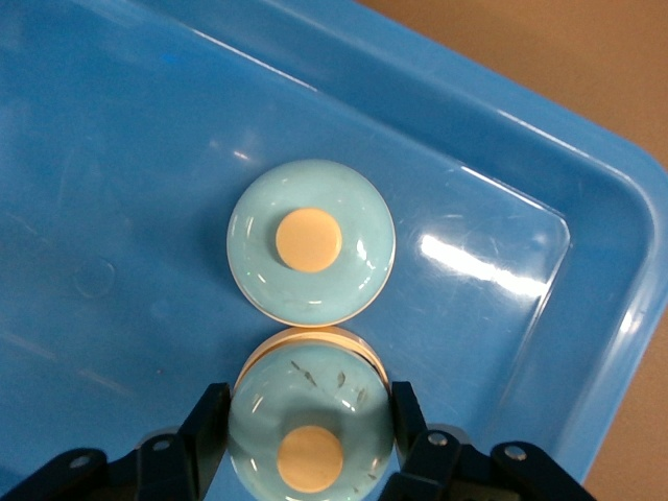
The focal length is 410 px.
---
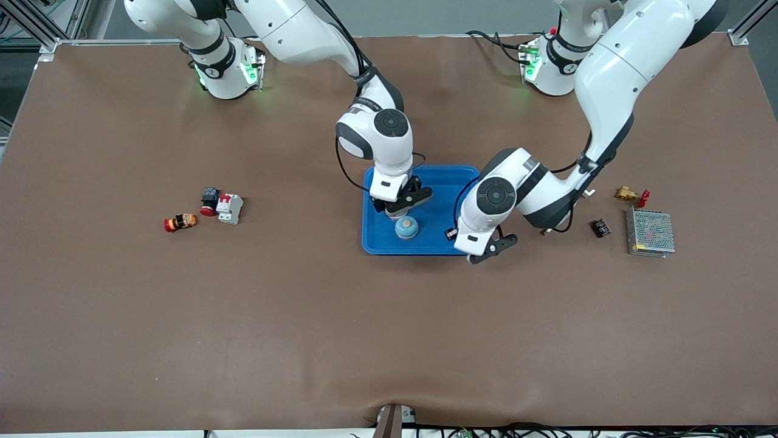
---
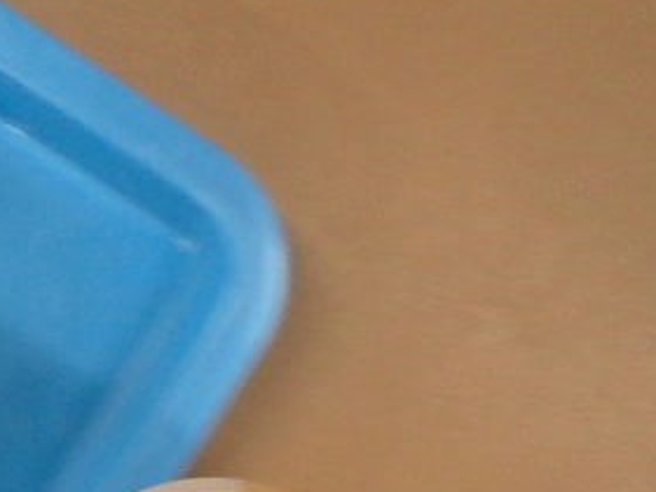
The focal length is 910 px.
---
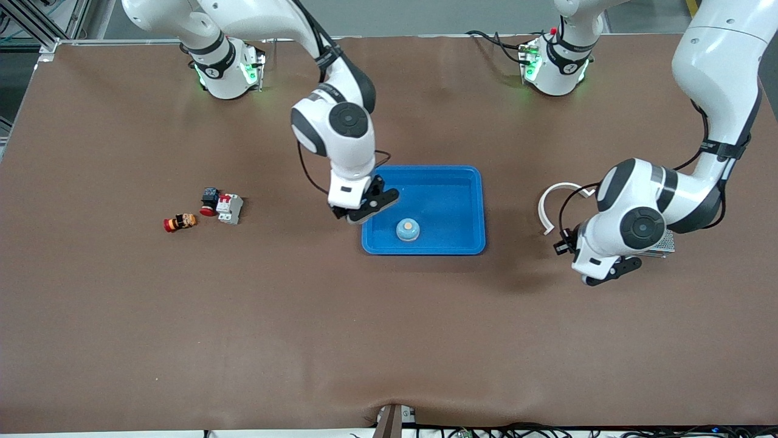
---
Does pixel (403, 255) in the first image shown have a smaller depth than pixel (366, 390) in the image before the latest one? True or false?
True
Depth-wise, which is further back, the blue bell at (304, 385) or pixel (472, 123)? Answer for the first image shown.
Pixel (472, 123)
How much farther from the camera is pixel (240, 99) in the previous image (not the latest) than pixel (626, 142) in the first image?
0.125 m
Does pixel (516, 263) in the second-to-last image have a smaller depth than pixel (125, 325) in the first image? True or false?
False
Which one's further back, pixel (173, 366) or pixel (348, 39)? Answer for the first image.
Pixel (173, 366)
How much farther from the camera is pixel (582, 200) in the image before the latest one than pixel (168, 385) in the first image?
0.118 m
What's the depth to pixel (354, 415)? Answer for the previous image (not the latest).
Approximately 0.269 m
